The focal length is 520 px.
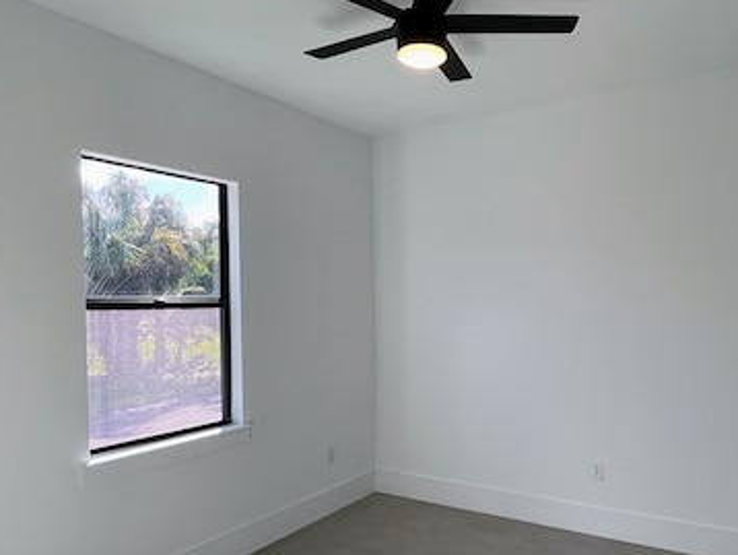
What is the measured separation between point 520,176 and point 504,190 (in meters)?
0.15

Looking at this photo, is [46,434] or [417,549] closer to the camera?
[46,434]

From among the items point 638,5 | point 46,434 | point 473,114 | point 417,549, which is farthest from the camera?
point 473,114

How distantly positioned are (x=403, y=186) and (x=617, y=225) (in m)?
1.64

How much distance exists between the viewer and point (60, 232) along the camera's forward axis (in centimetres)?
261

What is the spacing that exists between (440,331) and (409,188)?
108cm

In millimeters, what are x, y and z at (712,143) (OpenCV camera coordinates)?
(1922, -759, 2596)

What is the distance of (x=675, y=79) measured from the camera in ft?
8.97

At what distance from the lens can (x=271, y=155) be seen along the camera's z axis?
3472 mm

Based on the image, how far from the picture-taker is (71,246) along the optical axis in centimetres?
263

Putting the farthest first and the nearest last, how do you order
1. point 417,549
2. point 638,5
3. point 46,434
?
1. point 417,549
2. point 46,434
3. point 638,5

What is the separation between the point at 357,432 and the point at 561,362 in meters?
1.65

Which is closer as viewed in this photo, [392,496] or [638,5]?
[638,5]

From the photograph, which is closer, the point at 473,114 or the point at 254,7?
the point at 254,7

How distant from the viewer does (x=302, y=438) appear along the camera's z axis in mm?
3541

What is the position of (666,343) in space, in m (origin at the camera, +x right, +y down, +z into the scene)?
(1.75, 0.38, 2.71)

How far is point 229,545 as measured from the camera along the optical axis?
122 inches

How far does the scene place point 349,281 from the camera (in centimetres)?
394

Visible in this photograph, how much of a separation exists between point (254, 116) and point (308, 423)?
197cm

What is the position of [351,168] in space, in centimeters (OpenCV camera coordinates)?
(-7, -79, 398)

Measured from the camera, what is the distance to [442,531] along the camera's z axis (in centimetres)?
321

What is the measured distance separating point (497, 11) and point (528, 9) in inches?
5.4

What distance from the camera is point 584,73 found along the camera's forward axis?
276cm
